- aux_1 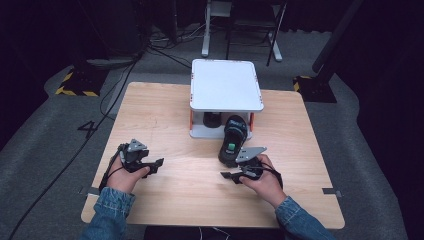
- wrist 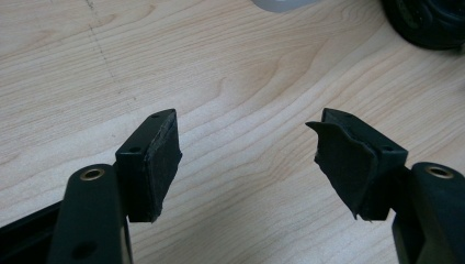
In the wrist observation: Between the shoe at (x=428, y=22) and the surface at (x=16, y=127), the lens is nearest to the surface at (x=16, y=127).
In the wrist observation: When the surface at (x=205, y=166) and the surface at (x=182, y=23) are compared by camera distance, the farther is the surface at (x=182, y=23).
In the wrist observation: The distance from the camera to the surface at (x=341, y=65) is 20.1 cm.
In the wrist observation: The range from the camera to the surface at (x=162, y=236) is 12.6 cm.
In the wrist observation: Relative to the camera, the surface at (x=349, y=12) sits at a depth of 23.7 cm.
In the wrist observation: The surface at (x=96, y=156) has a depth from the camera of 14.0 cm.
